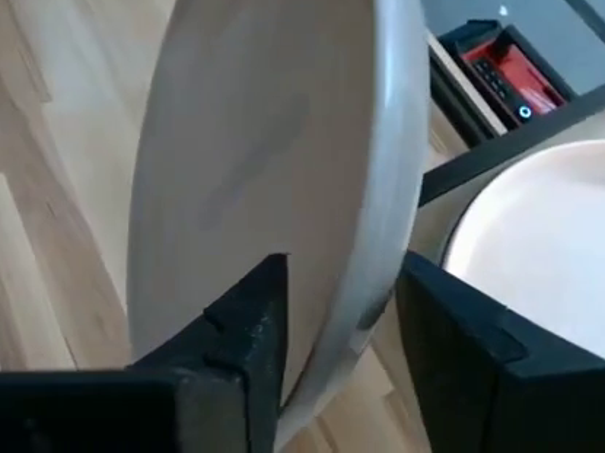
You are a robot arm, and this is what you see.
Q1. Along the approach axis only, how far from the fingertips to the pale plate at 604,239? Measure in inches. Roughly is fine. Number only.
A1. 4

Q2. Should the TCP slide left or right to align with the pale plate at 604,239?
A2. right

